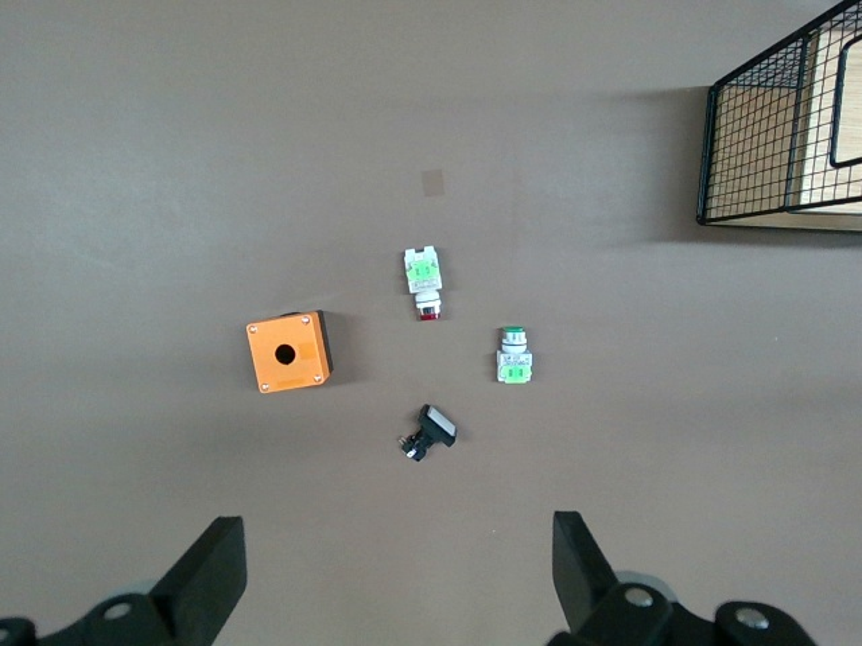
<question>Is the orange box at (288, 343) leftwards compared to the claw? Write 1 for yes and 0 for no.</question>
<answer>1</answer>
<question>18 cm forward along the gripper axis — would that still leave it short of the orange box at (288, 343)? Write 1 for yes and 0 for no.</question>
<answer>1</answer>
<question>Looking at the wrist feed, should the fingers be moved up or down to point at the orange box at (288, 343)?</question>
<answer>up</answer>
